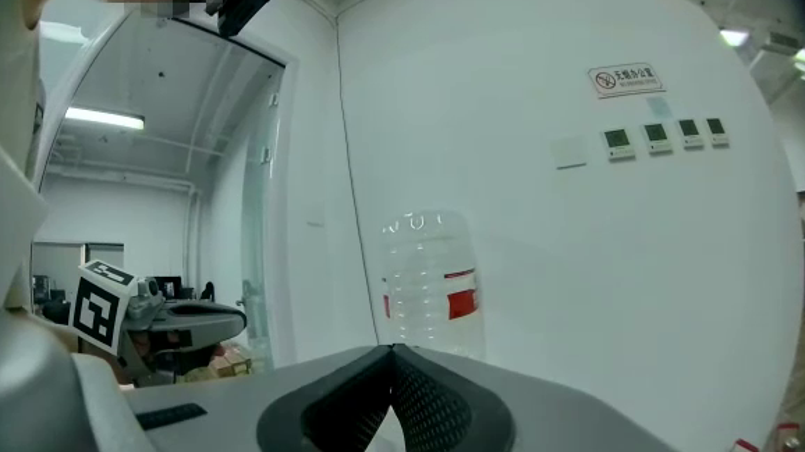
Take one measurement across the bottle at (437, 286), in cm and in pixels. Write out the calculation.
Actual span ≈ 23.1 cm
Edges: (384, 290), (478, 283)
Apparent span = √((478 − 384)² + (290 − 283)²) = 94 px
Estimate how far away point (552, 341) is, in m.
0.479
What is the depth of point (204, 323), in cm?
16.9
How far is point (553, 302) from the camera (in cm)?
48.8
